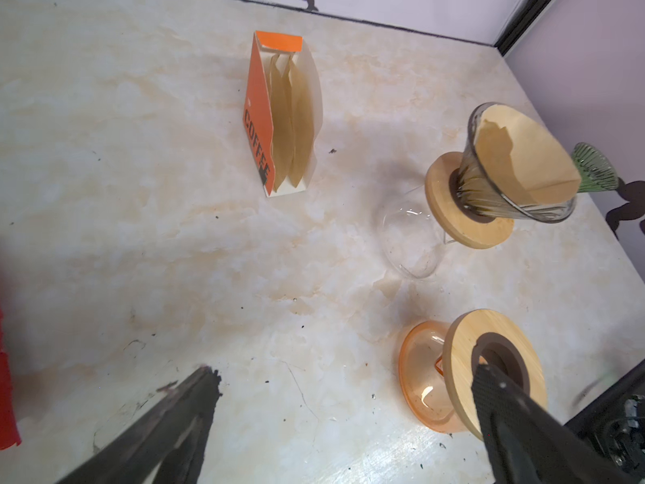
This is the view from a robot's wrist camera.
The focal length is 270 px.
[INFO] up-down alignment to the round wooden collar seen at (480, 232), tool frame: down: 2.7 cm
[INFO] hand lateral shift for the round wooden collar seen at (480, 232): right: 13.1 cm
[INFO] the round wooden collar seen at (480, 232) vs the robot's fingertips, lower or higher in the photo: higher
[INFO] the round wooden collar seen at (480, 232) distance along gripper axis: 16.3 cm
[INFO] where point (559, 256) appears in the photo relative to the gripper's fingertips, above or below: above
